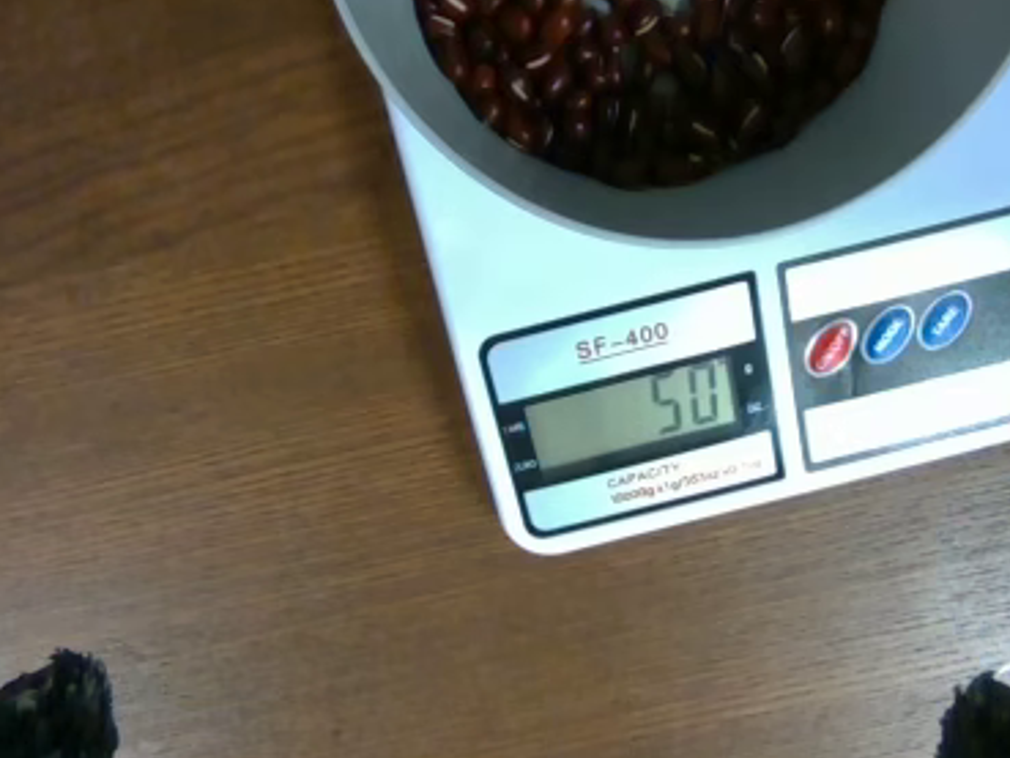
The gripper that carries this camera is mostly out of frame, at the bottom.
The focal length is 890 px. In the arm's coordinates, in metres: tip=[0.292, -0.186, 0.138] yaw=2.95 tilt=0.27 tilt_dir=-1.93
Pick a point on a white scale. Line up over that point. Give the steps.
White scale: pixel (702, 379)
Where the gripper would land: (517, 442)
Offset right in the image ≈ 0.046 m
Offset up in the image ≈ 0.016 m
Image right, in the arm's axes = (cos(yaw), sin(yaw)) = (cos(2.95), sin(2.95)) = (-0.982, 0.190)
Image up, in the arm's axes = (-sin(yaw), cos(yaw)) = (-0.190, -0.982)
Move = offset right · image right + offset up · image up = 0.046 · (-0.982, 0.190) + 0.016 · (-0.190, -0.982) = (-0.048, -0.007) m
New position = tip + move = (0.292, -0.186) + (-0.048, -0.007) = (0.244, -0.193) m
Distance to move = √((-0.048)² + (-0.007)²) = 0.049 m
Lined up before moving (within 0.02 m)? 0.049 ≥ 0.02, so no
